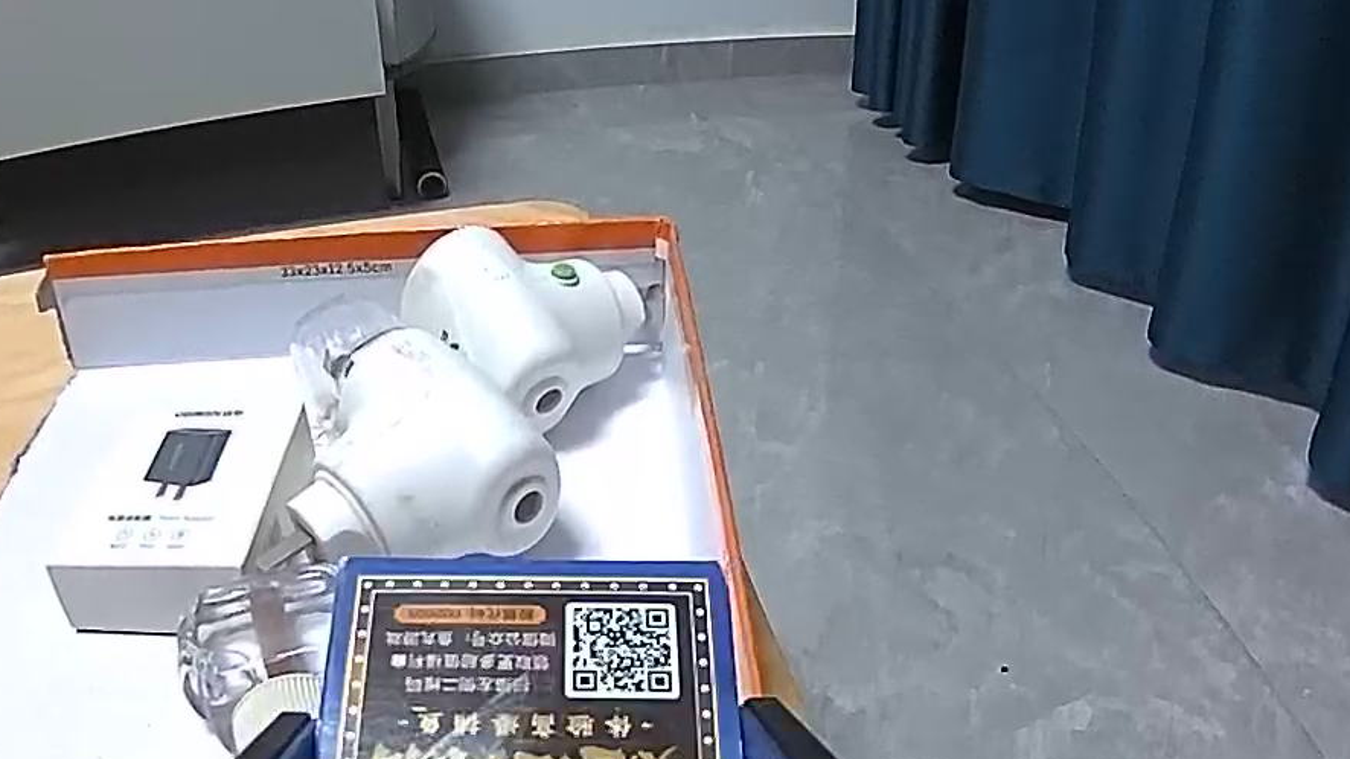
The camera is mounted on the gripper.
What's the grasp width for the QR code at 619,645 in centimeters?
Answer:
1.4
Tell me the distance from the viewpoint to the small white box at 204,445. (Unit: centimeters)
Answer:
31.6
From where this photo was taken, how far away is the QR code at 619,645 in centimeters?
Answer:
14.3
